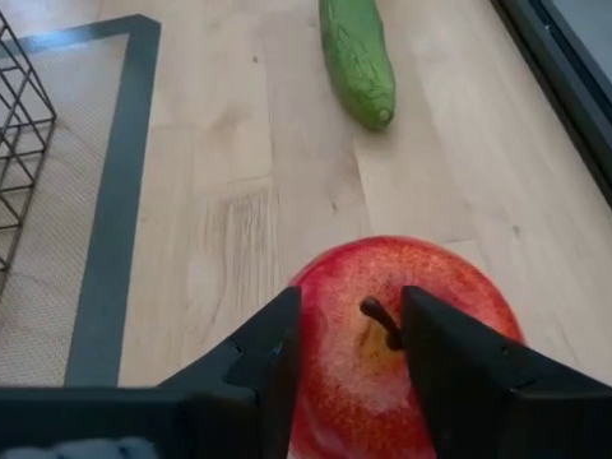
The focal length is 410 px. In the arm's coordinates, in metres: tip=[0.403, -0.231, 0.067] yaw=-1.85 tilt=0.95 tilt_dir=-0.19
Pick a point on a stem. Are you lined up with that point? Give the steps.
Stem: pixel (381, 318)
Where the gripper would land, going straight down: (349, 302)
Error right in the image ≈ 0.008 m
Error up in the image ≈ -0.005 m
Image right, in the arm's axes = (cos(yaw), sin(yaw)) = (cos(-1.85), sin(-1.85)) = (-0.276, -0.961)
Image up, in the arm's axes = (-sin(yaw), cos(yaw)) = (0.961, -0.276)
Move = error right × image right + error up × image up = 0.008 × (-0.276, -0.961) + (-0.005) × (0.961, -0.276) = (-0.007, -0.006) m
Goal = tip + move = (0.403, -0.231) + (-0.007, -0.006) = (0.396, -0.237) m
Length of the move = √((-0.007)² + (-0.006)²) = 0.009 m
Lined up (within 0.02 m)? 0.009 < 0.02, so yes
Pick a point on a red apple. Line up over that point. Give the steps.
Red apple: pixel (397, 370)
Where the gripper would land, going straight down: (349, 302)
Error right in the image ≈ 0.010 m
Error up in the image ≈ -0.018 m
Image right, in the arm's axes = (cos(yaw), sin(yaw)) = (cos(-1.85), sin(-1.85)) = (-0.276, -0.961)
Image up, in the arm's axes = (-sin(yaw), cos(yaw)) = (0.961, -0.276)
Move = error right × image right + error up × image up = 0.010 × (-0.276, -0.961) + (-0.018) × (0.961, -0.276) = (-0.020, -0.005) m
Goal = tip + move = (0.403, -0.231) + (-0.020, -0.005) = (0.383, -0.236) m
Length of the move = √((-0.020)² + (-0.005)²) = 0.021 m
Lined up to begin with (within 0.02 m)? 0.021 ≥ 0.02, so no
